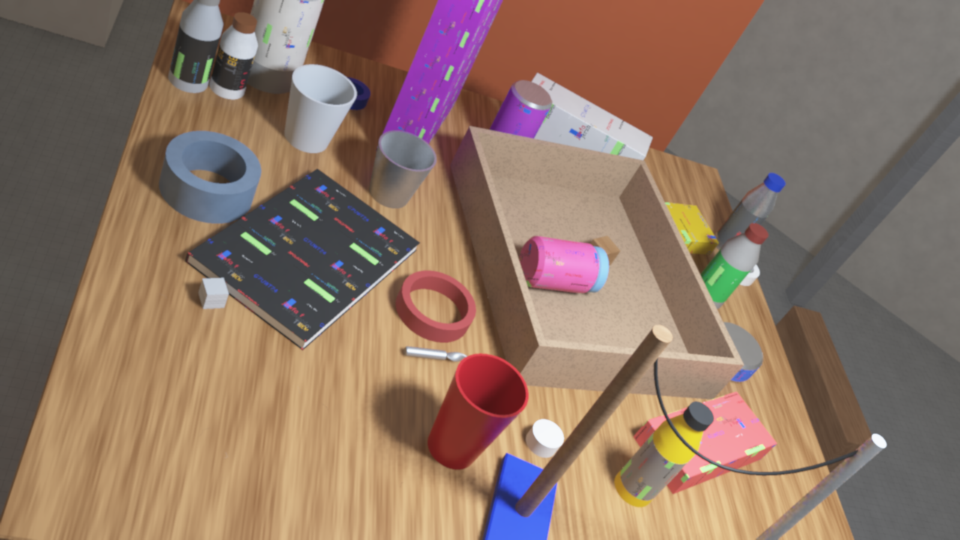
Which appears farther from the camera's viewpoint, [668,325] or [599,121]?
[599,121]

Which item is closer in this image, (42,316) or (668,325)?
(668,325)

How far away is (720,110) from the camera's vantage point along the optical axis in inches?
139.40

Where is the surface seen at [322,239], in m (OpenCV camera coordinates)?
(-0.192, -0.037, 1.185)

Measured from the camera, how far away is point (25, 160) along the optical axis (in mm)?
2396

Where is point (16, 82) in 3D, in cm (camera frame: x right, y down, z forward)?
(-123.3, -49.7, 257.2)

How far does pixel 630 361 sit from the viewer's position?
2.812 ft

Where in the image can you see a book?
(304,256)

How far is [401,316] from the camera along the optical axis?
1.162 m

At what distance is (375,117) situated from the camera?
143.2 cm

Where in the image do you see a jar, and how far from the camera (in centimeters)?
(563, 265), 126.1 centimeters

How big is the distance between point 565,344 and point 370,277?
24.8cm

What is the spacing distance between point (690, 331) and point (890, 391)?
2145 mm

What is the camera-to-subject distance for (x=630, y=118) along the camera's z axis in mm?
1909

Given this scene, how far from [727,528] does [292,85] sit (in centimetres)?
77.1

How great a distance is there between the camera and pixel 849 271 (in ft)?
11.615

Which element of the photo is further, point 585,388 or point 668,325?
point 668,325

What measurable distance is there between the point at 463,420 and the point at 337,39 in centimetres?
98.8

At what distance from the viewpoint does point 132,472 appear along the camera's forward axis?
0.892 meters
